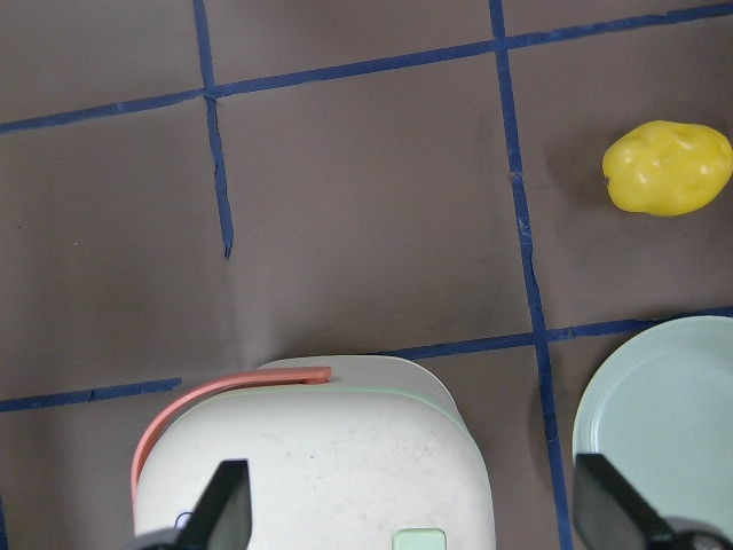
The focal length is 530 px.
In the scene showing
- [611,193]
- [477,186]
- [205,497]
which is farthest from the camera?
[477,186]

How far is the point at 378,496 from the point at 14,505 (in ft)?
1.288

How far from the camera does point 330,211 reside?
440 mm

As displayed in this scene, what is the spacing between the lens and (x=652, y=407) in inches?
16.32

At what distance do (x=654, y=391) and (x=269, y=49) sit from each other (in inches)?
16.37

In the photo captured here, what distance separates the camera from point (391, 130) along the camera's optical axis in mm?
436

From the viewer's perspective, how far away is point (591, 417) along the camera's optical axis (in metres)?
0.413

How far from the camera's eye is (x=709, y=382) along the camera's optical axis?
1.351ft

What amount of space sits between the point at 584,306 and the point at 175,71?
391mm

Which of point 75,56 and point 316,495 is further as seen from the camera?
point 75,56

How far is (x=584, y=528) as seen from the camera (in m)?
0.139

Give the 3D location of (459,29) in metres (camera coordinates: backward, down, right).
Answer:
(-0.431, -0.197, 0.070)

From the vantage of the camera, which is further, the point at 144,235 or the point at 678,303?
the point at 144,235

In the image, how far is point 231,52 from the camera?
0.444 metres

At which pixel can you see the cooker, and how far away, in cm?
[331, 460], 25.8 cm

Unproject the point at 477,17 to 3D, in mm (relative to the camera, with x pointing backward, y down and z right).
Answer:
(-430, -206, 84)

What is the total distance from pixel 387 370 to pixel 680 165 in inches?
9.88

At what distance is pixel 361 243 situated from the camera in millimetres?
438
